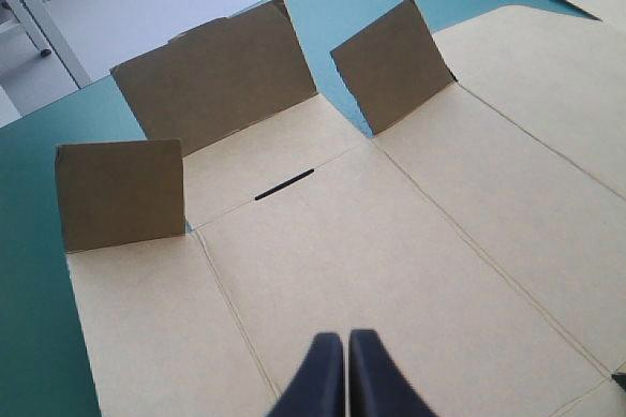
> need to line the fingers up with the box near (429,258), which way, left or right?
right
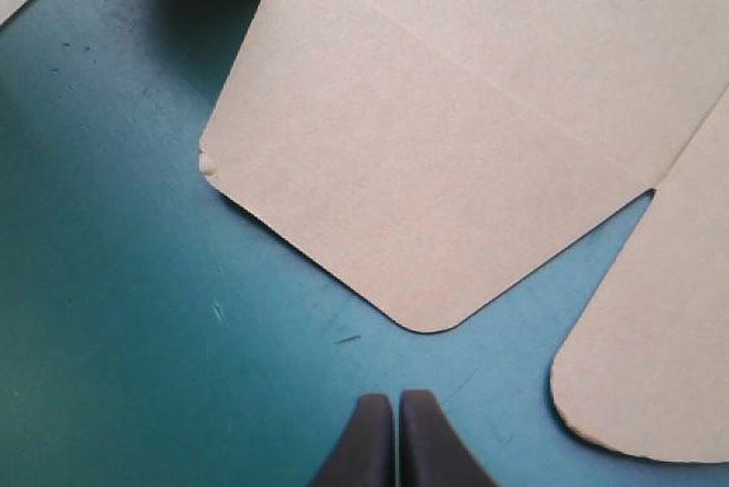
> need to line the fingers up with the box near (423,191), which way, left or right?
right
